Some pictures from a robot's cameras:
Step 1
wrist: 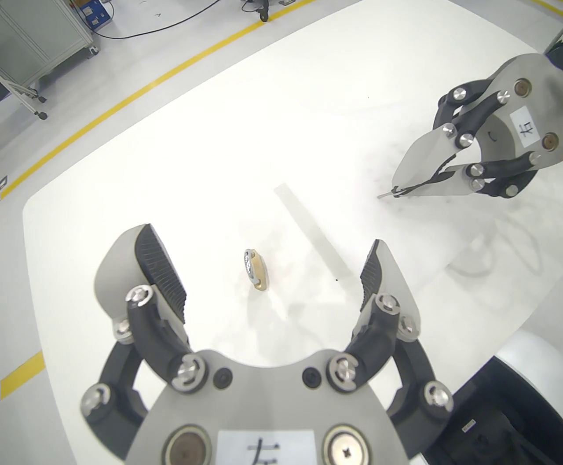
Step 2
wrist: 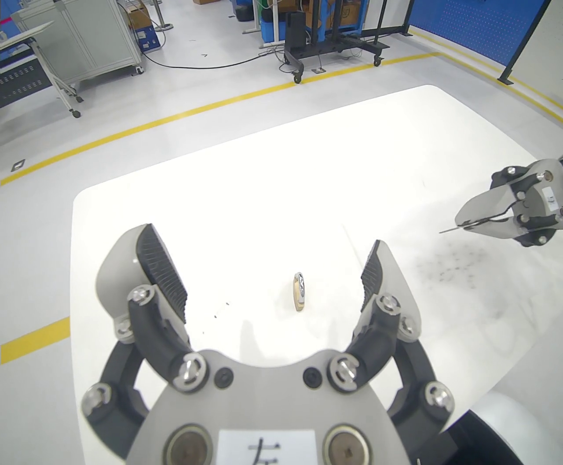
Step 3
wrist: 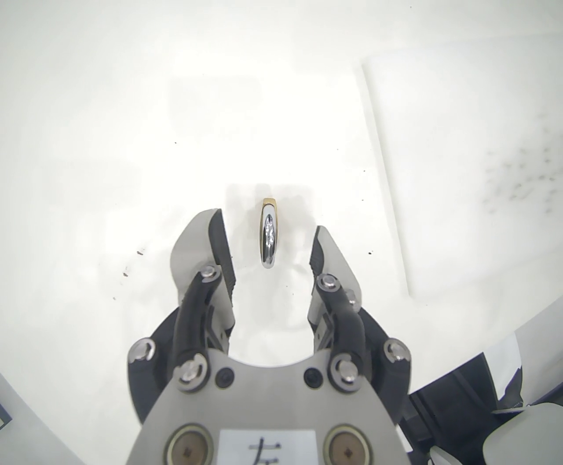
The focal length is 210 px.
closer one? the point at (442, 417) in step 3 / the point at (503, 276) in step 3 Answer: The point at (503, 276) in step 3.
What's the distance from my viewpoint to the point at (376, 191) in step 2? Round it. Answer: 40 cm.
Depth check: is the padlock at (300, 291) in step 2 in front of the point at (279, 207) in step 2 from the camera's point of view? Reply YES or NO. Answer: YES.
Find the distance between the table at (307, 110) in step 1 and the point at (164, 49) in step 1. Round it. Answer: 228 cm.
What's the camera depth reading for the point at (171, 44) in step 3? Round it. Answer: 15 cm.
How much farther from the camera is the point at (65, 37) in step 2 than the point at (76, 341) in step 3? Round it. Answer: 164 cm.
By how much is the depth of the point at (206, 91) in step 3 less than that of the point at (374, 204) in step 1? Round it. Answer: 12 cm.
